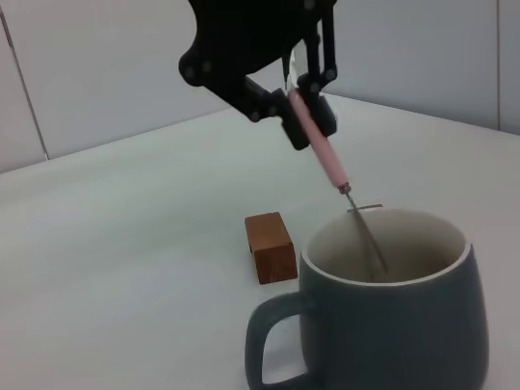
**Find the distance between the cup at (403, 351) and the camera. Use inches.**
10.5 in.

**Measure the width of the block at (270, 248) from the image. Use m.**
0.030 m.

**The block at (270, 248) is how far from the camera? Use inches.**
16.5 in.

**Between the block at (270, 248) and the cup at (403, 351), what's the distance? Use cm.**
16.2 cm.

